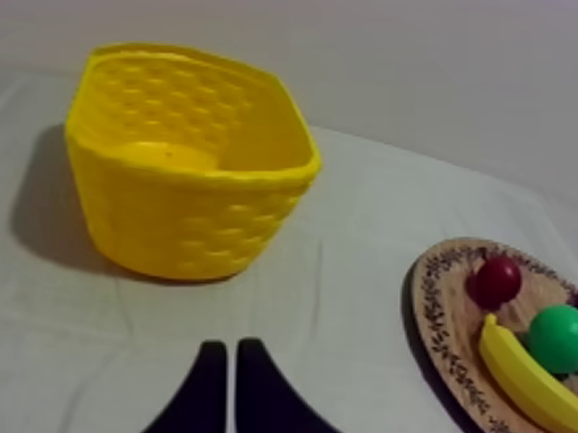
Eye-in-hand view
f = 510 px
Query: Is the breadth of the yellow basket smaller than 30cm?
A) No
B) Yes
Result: B
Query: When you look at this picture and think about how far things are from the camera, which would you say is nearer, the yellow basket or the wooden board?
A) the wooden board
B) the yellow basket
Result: B
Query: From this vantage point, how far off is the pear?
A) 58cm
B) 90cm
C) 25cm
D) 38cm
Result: D
